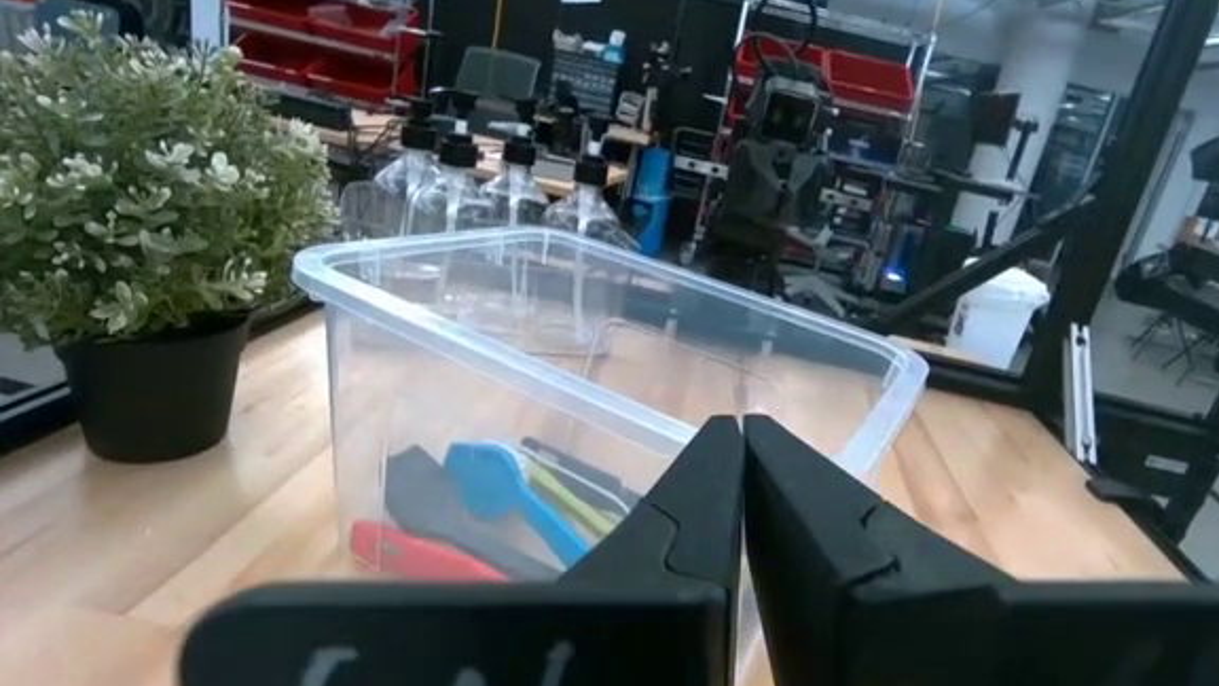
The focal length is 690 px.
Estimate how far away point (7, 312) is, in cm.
28.2
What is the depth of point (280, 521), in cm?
35.1
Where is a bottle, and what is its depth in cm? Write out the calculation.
Position in the image: (580, 212)
Endpoints: (544, 222), (603, 199)
Apparent size = sqrt((603 - 544)^2 + (222 - 199)^2) = 63 px
Actual size ≈ 5.8 cm
Distance from the camera = focal length * actual size / apparent size = 690 * 5.8 / 63 = 63.5 cm
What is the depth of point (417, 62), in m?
4.646
